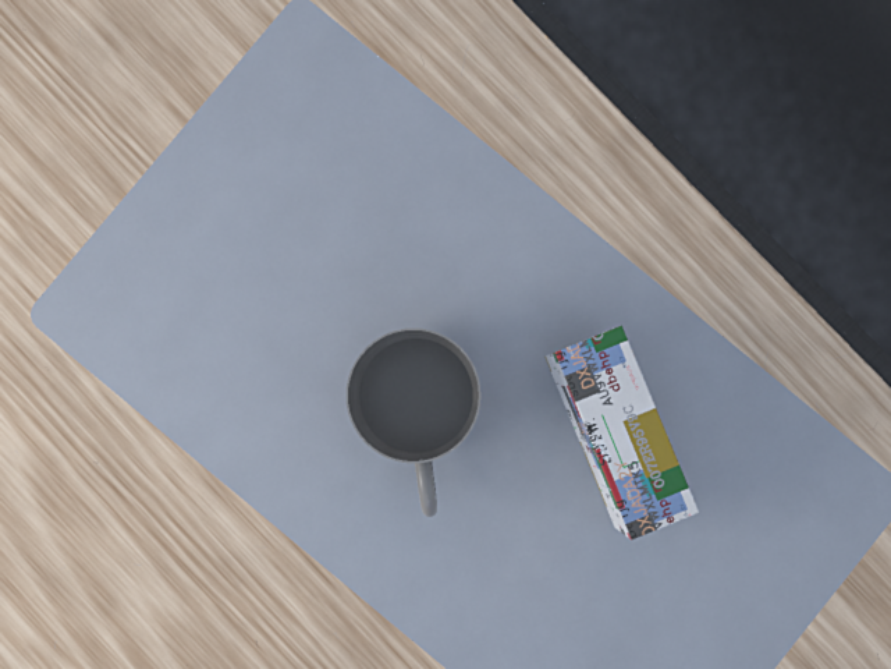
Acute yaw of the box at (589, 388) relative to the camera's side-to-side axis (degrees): 68
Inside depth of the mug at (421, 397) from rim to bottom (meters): 0.074
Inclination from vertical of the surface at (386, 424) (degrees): 90
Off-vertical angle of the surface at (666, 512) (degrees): 90
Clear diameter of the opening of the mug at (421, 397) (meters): 0.079
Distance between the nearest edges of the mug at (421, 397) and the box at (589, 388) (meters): 0.051
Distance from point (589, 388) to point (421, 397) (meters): 0.121
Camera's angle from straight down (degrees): 3
